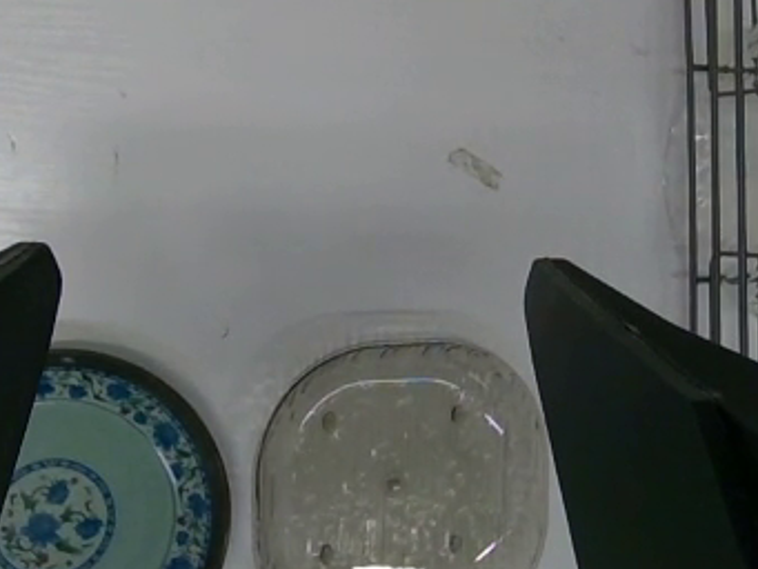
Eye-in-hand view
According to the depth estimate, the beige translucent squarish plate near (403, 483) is 16in from the camera.
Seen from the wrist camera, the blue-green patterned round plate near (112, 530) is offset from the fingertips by 3in left.
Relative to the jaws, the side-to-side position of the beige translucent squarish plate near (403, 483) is 2in right.
